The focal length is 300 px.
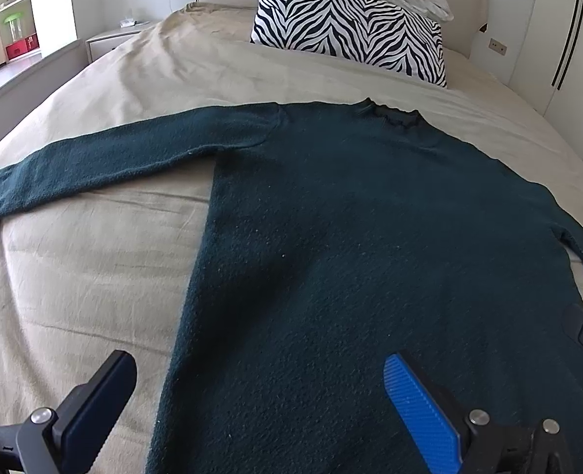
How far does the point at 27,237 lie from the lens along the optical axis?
0.684 feet

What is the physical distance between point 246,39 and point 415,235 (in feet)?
2.578

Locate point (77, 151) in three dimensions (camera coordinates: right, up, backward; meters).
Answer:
(-0.252, 0.111, -0.287)

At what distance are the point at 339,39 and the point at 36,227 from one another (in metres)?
0.831

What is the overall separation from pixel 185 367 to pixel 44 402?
10.9 cm

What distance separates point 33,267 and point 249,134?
27.2 centimetres

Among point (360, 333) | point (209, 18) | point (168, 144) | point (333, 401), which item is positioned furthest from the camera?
point (209, 18)

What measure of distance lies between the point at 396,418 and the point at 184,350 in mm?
141

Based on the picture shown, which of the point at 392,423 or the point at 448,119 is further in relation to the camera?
the point at 448,119

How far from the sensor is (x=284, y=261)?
231 mm

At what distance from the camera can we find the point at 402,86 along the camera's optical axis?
592mm

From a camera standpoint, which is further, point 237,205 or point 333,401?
point 237,205

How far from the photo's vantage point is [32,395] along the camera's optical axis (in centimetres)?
12.6

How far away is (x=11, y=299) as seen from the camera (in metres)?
0.167

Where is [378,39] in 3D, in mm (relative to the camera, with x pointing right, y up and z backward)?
(264, 566, -711)

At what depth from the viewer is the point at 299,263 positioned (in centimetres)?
23.2

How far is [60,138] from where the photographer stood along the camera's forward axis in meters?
0.319

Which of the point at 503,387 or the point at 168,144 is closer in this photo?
the point at 503,387

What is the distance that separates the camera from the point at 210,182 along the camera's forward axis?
28.3 cm

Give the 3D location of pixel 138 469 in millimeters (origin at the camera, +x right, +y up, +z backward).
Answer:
(-85, -133, -119)

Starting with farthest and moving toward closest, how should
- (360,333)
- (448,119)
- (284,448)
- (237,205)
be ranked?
(448,119)
(237,205)
(360,333)
(284,448)

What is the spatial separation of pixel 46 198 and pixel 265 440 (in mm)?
299

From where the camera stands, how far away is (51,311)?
17.0 centimetres
